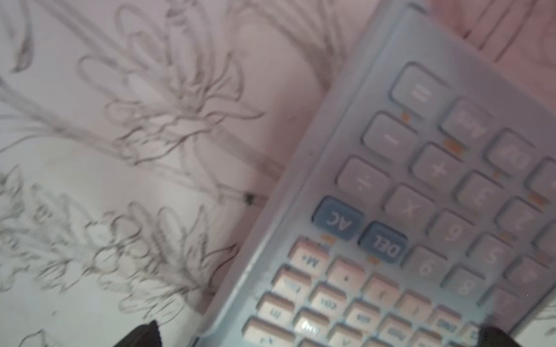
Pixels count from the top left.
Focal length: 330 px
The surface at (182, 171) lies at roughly 95 millimetres from the camera.
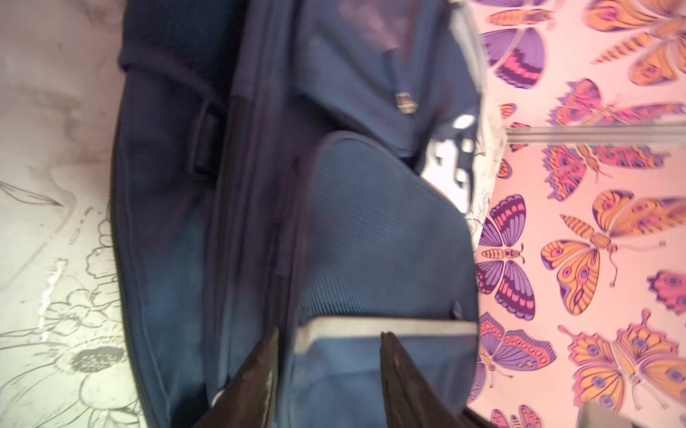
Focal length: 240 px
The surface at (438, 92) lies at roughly 218 millimetres from the camera.
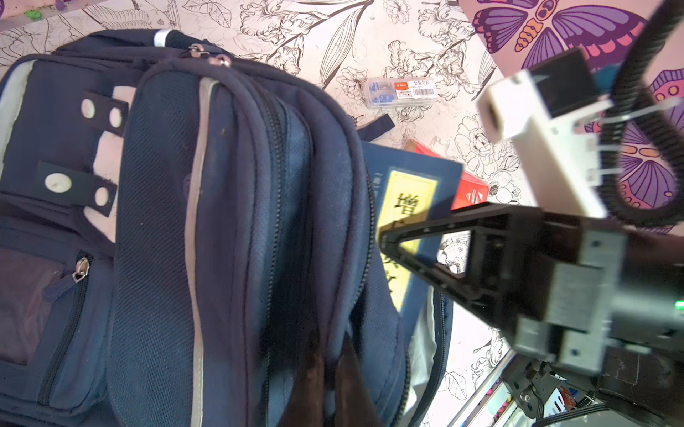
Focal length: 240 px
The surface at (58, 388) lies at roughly 190 millimetres from the camera.
